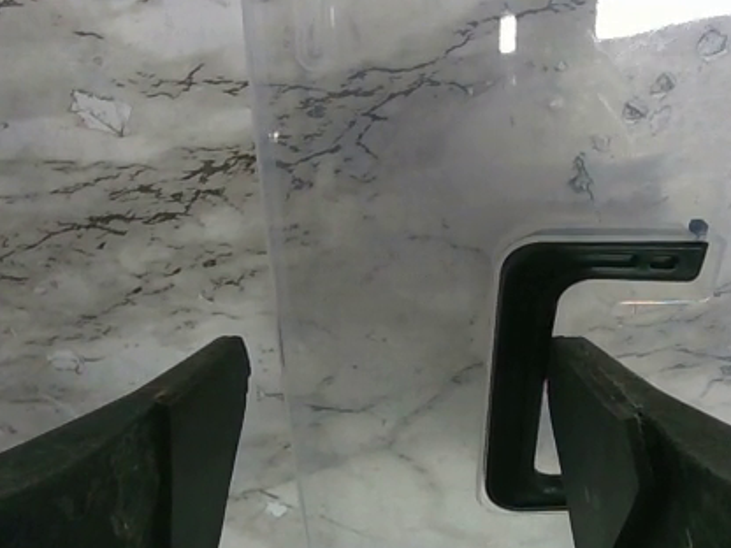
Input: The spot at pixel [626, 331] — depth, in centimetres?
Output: 16.6 cm.
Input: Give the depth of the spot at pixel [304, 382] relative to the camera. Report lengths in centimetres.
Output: Close to 17.9 cm.
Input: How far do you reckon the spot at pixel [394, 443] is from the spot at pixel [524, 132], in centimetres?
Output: Around 9.4 cm, point to point.
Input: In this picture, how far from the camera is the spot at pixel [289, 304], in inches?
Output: It's about 6.5 in away.
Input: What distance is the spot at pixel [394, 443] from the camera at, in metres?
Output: Close to 0.190 m.
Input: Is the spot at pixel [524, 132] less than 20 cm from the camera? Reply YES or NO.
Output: YES.
